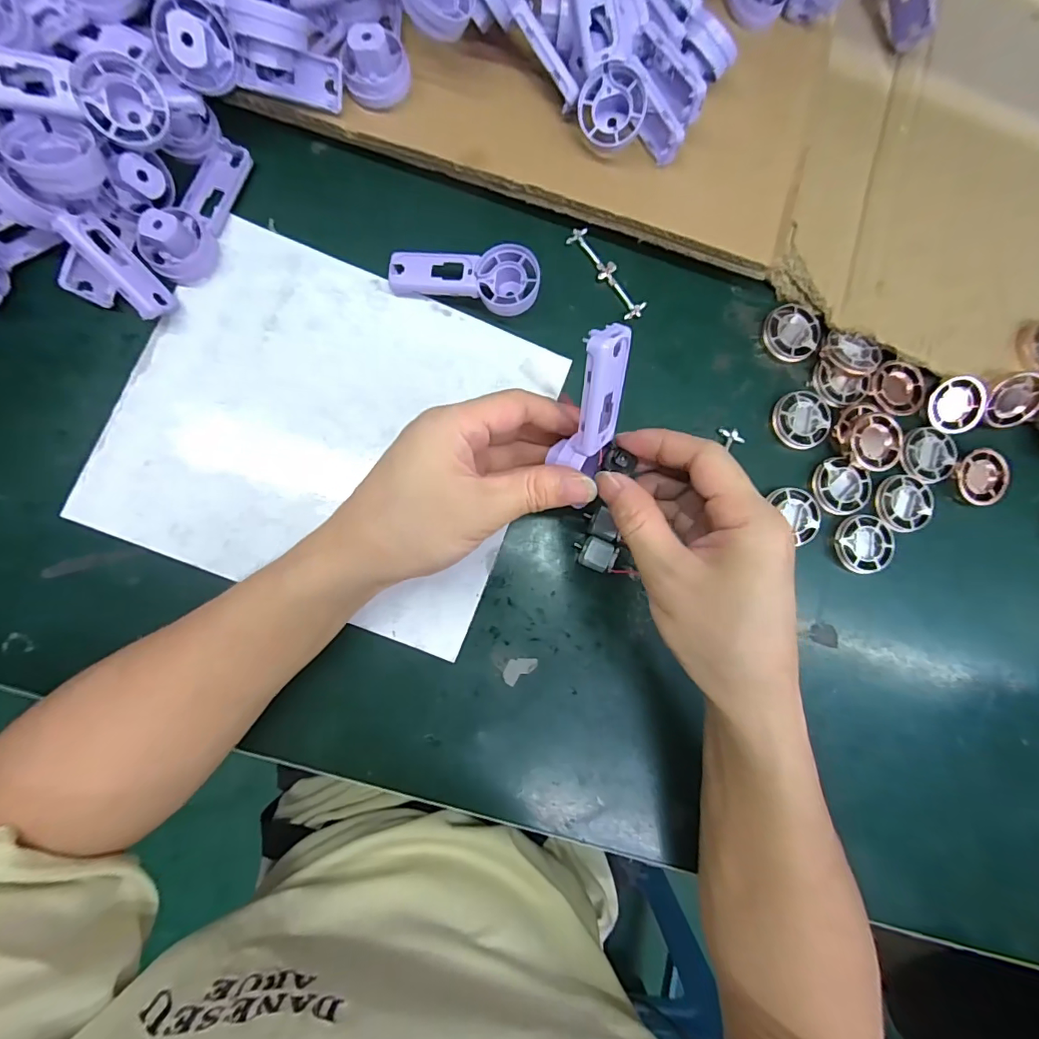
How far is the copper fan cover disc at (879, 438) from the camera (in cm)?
32.5
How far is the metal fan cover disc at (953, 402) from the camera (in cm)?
33.8
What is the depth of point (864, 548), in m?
0.326
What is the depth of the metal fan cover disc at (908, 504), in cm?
33.7
